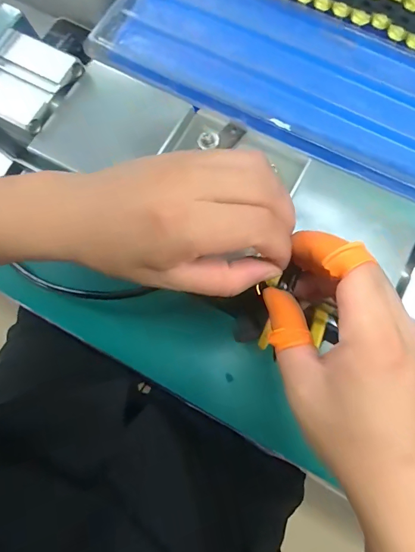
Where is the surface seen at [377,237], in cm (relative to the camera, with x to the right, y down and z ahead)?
(14.4, -3.3, 30.1)

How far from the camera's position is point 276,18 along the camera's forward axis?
32.1 centimetres

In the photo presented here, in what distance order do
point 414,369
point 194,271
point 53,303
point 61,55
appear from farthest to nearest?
point 53,303, point 61,55, point 194,271, point 414,369

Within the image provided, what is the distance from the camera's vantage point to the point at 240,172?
179 millimetres

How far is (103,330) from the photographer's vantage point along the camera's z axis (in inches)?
15.83

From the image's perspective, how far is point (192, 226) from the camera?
17.2 cm

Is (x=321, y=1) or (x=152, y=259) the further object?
(x=321, y=1)

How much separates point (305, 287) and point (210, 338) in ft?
0.597

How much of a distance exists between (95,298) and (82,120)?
172 mm

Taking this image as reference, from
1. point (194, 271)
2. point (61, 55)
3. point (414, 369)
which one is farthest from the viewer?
point (61, 55)

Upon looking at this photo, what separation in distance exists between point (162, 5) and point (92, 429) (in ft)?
1.235

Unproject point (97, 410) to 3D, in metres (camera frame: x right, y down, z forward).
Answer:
(-0.091, 0.112, 0.335)

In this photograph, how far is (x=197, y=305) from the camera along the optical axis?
384 millimetres

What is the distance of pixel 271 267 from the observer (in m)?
0.201

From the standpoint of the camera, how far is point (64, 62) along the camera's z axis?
30.1 cm

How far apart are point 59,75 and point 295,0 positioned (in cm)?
21.7

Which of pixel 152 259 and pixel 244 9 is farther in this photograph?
pixel 244 9

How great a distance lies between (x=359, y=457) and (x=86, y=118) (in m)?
0.308

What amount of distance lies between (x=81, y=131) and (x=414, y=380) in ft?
0.985

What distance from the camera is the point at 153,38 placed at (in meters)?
0.327

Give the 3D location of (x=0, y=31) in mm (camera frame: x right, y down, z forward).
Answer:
(-172, -206, 314)

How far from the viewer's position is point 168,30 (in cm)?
32.7

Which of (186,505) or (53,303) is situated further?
(53,303)
